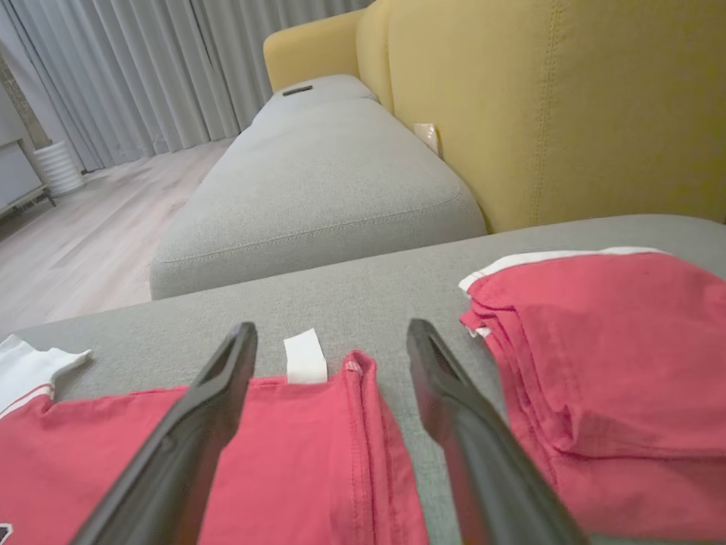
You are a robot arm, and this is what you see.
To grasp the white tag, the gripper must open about 26 mm.
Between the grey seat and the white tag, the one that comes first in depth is the white tag.
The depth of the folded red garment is 169 mm.
